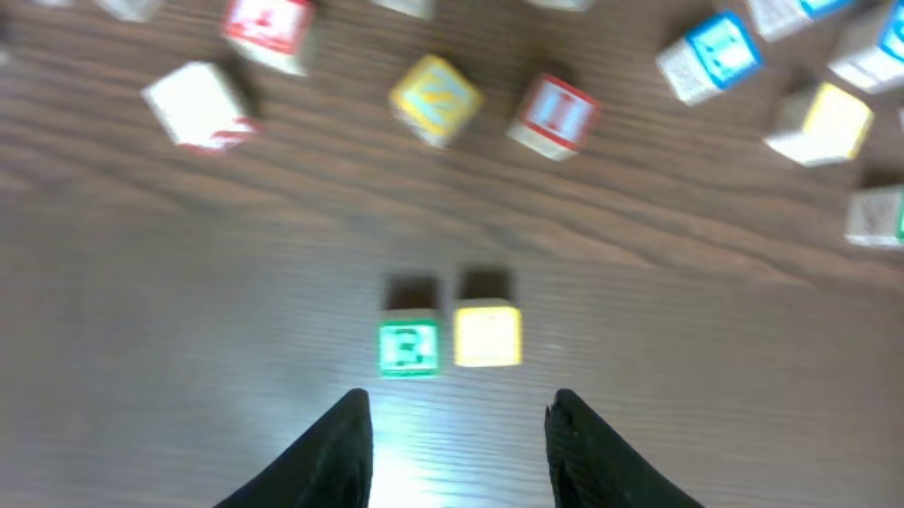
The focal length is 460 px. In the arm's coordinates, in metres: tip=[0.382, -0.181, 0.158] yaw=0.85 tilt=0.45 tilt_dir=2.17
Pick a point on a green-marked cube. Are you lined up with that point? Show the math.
Green-marked cube: at (410, 326)
Spot straight below the gripper: (419, 311)
Error right in the picture: about -0.005 m
Error up in the picture: about -0.005 m
Picture right, in the arm's axes = (cos(yaw), sin(yaw)) = (cos(0.85), sin(0.85)) = (0.660, 0.751)
Picture up, in the arm's axes = (-sin(yaw), cos(yaw)) = (-0.751, 0.660)
Move = error right * picture right + error up * picture up = -0.005 * (0.660, 0.751) + (-0.005) * (-0.751, 0.660) = (0.000, -0.007) m
New position = tip + move = (0.382, -0.181) + (0.000, -0.007) = (0.382, -0.188) m
Distance to move = sqrt(0.000^2 + (-0.007)^2) = 0.007 m
Lined up (within 0.02 m)? 0.007 < 0.02, so yes
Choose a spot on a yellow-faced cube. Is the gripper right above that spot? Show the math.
Yellow-faced cube: at (488, 318)
Spot straight below the gripper: (419, 311)
Error right in the picture: about 0.035 m
Error up in the picture: about -0.002 m
Picture right, in the arm's axes = (cos(yaw), sin(yaw)) = (cos(0.85), sin(0.85)) = (0.660, 0.751)
Picture up, in the arm's axes = (-sin(yaw), cos(yaw)) = (-0.751, 0.660)
Move = error right * picture right + error up * picture up = 0.035 * (0.660, 0.751) + (-0.002) * (-0.751, 0.660) = (0.025, 0.025) m
New position = tip + move = (0.382, -0.181) + (0.025, 0.025) = (0.407, -0.156) m
Distance to move = sqrt(0.025^2 + 0.025^2) = 0.035 m
Lined up (within 0.02 m)? 0.035 >= 0.02, so no
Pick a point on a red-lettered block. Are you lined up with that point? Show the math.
Red-lettered block: at (560, 112)
Spot straight below the gripper: (419, 311)
Error right in the picture: about 0.069 m
Error up in the picture: about 0.103 m
Picture right, in the arm's axes = (cos(yaw), sin(yaw)) = (cos(0.85), sin(0.85)) = (0.660, 0.751)
Picture up, in the arm's axes = (-sin(yaw), cos(yaw)) = (-0.751, 0.660)
Move = error right * picture right + error up * picture up = 0.069 * (0.660, 0.751) + 0.103 * (-0.751, 0.660) = (-0.032, 0.120) m
New position = tip + move = (0.382, -0.181) + (-0.032, 0.120) = (0.350, -0.061) m
Distance to move = sqrt((-0.032)^2 + 0.120^2) = 0.124 m
Lined up (within 0.02 m)? 0.124 >= 0.02, so no
